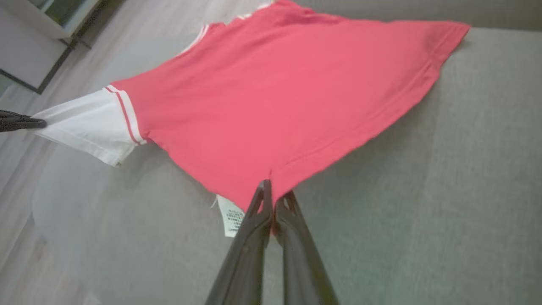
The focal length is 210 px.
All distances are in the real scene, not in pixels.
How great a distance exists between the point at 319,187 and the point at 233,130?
119mm

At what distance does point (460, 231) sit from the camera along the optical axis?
0.16 m

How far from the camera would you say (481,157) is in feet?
0.57

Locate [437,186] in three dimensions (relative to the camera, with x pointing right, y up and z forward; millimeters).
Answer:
(144, -15, 176)

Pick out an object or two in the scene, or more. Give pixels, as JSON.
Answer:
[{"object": "white care label", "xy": [230, 217]}, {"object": "red hem", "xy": [316, 163]}]

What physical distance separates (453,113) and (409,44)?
0.272 ft

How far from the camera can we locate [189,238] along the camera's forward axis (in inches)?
9.77

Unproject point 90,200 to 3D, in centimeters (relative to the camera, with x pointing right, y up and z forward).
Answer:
(-31.2, -5.4, 35.2)

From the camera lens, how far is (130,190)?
0.31m

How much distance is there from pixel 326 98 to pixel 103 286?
401 millimetres

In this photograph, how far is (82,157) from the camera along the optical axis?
1.330 ft

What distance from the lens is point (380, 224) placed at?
0.594 feet

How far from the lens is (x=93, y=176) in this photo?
36.7cm

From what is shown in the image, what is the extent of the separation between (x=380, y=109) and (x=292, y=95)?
95 mm

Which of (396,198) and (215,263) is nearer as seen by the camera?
(396,198)

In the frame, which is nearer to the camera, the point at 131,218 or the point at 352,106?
the point at 352,106

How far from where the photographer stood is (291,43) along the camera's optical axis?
10.79 inches

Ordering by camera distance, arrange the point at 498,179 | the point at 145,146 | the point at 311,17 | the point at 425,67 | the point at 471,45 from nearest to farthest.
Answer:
the point at 498,179 < the point at 425,67 < the point at 471,45 < the point at 311,17 < the point at 145,146
